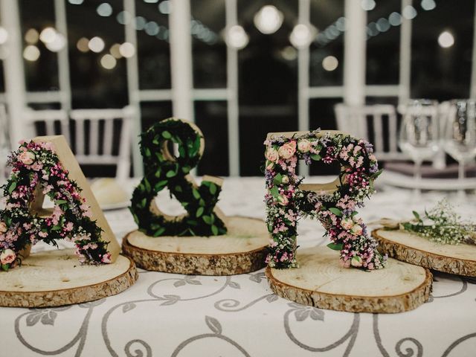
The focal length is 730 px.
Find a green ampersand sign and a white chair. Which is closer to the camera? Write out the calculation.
Green ampersand sign: pixel (175, 184), depth ≈ 130.7 cm
White chair: pixel (105, 137), depth ≈ 255.5 cm
Depths: 130.7 < 255.5
Answer: green ampersand sign
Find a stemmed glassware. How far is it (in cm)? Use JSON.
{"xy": [419, 134], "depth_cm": 155.0}
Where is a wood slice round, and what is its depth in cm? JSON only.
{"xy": [350, 284], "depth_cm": 109.4}
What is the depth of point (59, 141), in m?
1.195
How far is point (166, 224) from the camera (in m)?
1.304
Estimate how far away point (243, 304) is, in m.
1.100
